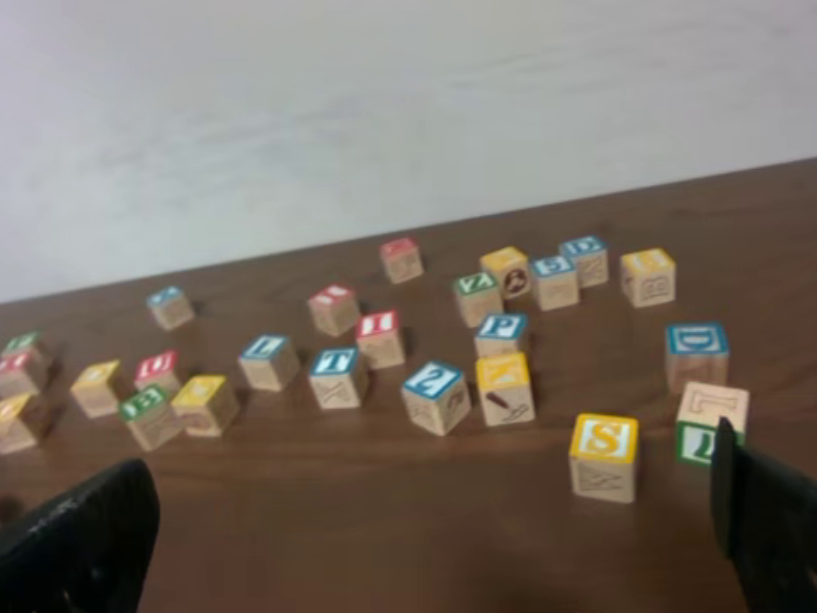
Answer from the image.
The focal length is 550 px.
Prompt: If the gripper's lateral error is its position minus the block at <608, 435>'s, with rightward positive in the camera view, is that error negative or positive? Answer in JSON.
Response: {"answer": "negative"}

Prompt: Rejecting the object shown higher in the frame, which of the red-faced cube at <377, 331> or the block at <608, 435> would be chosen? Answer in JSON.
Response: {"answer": "the block"}

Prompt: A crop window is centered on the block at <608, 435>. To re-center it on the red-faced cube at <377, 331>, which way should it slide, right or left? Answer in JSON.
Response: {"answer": "left"}

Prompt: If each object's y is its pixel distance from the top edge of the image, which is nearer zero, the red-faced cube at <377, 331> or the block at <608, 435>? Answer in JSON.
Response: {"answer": "the red-faced cube"}

